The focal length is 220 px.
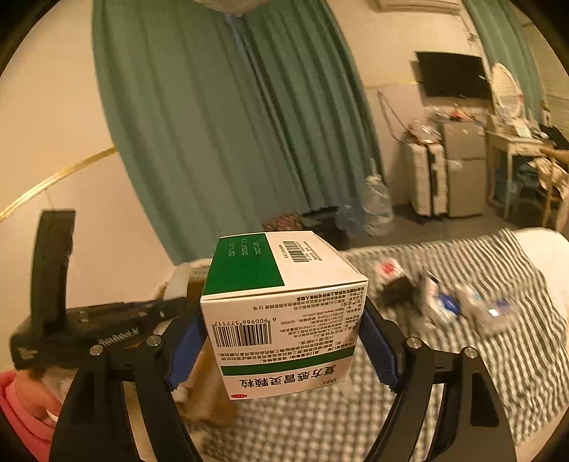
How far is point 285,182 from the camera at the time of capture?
2.04m

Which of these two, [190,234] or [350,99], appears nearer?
[190,234]

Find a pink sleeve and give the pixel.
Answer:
(17, 424)

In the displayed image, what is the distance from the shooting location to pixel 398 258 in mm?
485

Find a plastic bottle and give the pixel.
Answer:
(494, 316)

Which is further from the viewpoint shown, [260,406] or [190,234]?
[190,234]

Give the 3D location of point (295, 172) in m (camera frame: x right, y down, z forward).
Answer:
(0.112, -0.643, 2.066)

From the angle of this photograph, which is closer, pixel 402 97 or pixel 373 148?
pixel 402 97

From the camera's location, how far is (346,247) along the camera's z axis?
156.1 centimetres

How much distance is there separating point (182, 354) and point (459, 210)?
6.403ft

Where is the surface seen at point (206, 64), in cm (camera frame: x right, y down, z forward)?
(-53.2, -118.7, 107.8)

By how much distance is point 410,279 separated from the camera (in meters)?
0.43

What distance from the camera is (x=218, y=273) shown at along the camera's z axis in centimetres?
9.8

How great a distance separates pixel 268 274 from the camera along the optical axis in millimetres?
96

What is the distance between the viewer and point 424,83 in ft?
3.85

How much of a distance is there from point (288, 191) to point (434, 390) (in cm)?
200.5

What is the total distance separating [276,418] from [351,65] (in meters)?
2.14

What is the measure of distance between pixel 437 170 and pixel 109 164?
188.3cm

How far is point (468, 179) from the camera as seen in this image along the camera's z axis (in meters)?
1.18
